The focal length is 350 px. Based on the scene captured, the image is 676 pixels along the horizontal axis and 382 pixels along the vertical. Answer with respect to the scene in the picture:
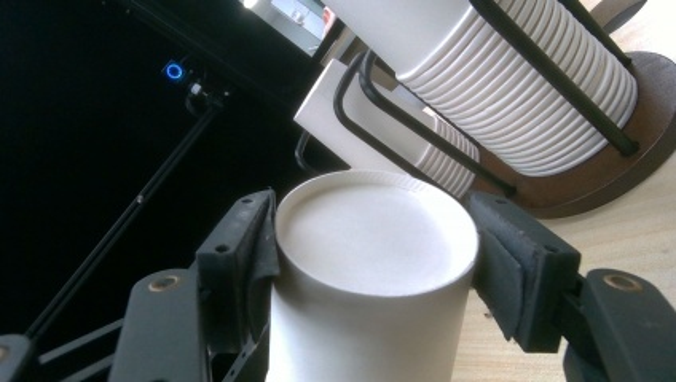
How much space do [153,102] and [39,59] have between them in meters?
0.358

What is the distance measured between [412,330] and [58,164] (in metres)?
1.454

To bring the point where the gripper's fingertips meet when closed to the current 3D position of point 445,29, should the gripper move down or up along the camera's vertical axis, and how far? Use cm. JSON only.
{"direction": "up", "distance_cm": 7.8}

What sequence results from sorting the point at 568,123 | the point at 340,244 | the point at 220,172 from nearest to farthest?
the point at 340,244 → the point at 568,123 → the point at 220,172

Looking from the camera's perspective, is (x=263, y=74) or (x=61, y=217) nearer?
(x=61, y=217)

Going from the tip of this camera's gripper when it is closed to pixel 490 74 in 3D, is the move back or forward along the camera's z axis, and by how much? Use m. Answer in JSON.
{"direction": "forward", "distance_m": 0.046}

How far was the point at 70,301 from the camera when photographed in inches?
46.04

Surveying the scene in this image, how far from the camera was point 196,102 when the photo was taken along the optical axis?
1397mm

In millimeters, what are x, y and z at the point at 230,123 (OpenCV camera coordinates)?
(-449, -284, 1449)

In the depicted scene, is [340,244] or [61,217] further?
[61,217]

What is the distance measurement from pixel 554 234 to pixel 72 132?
4.892 feet

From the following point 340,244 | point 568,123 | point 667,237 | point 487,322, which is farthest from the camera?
point 487,322

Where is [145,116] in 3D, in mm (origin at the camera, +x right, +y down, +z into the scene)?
(-730, -283, 1313)

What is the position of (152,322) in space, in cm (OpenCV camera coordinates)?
(-3.0, 2.1, 5.5)

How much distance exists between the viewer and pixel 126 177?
1254 mm

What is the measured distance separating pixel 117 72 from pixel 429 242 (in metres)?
1.536

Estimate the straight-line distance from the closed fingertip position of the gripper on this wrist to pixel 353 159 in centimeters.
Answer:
15.0

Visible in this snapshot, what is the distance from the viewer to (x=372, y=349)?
0.076 meters

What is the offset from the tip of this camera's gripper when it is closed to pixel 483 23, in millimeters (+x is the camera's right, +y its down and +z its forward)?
(54, -79, 35)

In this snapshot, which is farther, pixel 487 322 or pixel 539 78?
pixel 487 322

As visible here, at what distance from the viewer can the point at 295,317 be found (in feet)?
0.265

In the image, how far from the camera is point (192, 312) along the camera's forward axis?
0.189ft

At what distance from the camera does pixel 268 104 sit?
4.779 feet

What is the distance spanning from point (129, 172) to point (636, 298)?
1.450 m

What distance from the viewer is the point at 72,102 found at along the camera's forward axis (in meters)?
1.202

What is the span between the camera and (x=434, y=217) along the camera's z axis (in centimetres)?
9.5

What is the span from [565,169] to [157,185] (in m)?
1.352
